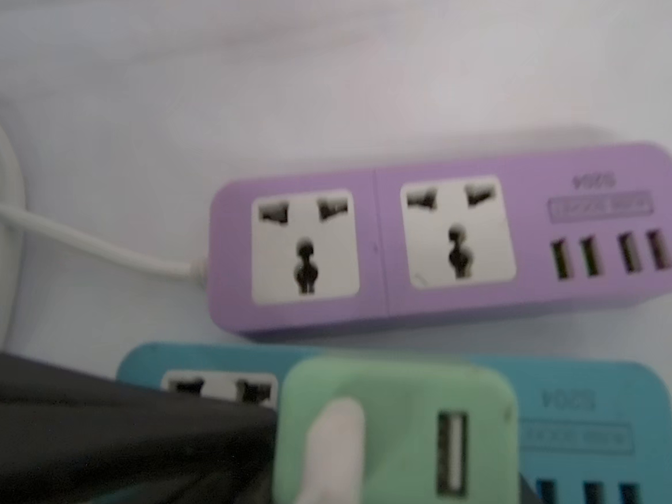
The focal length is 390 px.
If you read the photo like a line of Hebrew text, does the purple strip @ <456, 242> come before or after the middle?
before
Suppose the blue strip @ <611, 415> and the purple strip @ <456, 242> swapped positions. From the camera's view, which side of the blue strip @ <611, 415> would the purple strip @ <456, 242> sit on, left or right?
right
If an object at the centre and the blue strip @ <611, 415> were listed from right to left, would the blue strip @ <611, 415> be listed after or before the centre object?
before
